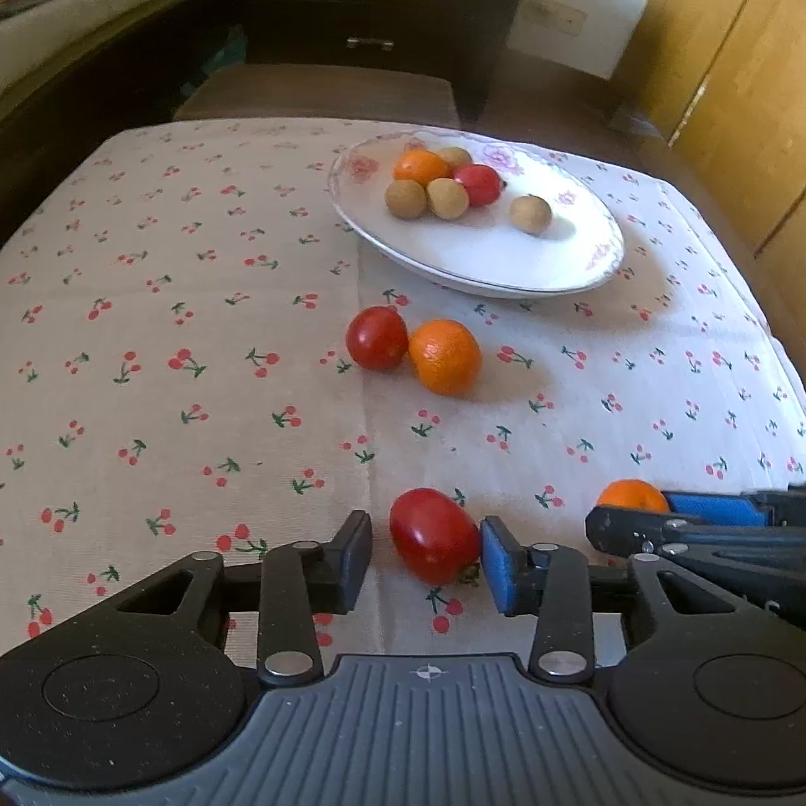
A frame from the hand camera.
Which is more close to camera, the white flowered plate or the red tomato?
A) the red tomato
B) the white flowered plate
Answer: A
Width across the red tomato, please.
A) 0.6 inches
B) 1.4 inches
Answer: B
